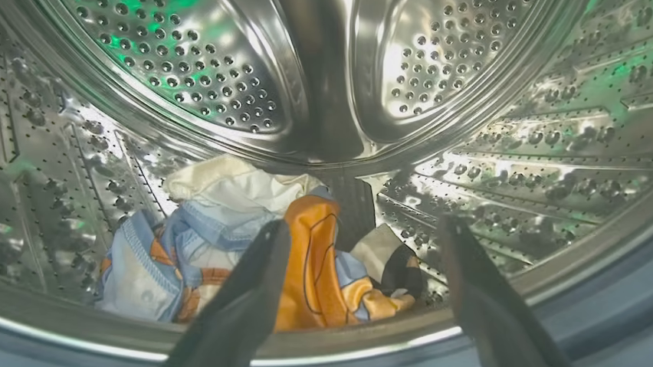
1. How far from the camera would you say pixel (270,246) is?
Looks like 0.094 metres.
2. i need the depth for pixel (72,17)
About 0.346 metres from the camera.
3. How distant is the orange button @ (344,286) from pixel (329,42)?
I don't see any orange button in this image.
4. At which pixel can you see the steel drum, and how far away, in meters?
(191,46), 0.379 metres
